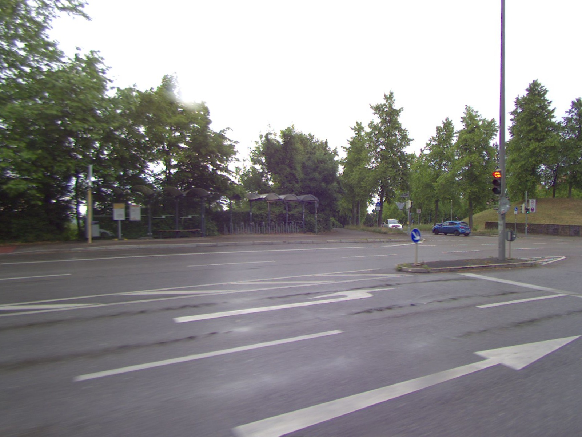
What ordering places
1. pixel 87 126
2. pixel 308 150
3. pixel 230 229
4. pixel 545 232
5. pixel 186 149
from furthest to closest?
1. pixel 545 232
2. pixel 308 150
3. pixel 230 229
4. pixel 186 149
5. pixel 87 126

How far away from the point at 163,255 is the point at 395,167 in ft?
87.3

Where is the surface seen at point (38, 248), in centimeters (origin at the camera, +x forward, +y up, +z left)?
(1432, -115, 996)

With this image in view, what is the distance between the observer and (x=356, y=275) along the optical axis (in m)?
8.87

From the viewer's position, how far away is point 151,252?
44.6 ft

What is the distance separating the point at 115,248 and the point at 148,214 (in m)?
5.42

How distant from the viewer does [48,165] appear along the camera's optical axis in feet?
53.3

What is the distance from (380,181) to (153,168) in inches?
851

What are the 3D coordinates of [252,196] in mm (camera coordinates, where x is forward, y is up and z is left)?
(24771, 1459, 2655)

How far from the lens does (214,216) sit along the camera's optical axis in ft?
81.4

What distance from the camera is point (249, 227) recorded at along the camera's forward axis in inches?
1016

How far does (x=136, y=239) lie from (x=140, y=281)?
10515 millimetres

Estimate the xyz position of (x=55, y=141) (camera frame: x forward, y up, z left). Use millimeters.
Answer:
(16754, 3417, 10804)

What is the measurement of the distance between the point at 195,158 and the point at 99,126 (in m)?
5.31

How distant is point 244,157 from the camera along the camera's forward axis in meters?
30.6

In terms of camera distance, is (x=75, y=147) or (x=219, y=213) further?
(x=219, y=213)

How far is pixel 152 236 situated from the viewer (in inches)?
774

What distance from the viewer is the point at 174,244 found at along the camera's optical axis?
16.7m

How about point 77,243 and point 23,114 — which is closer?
point 77,243

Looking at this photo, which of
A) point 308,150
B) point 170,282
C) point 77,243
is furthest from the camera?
point 308,150

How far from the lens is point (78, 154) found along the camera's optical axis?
17.1 metres

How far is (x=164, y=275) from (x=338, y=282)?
4.13m

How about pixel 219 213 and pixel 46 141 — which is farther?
pixel 219 213
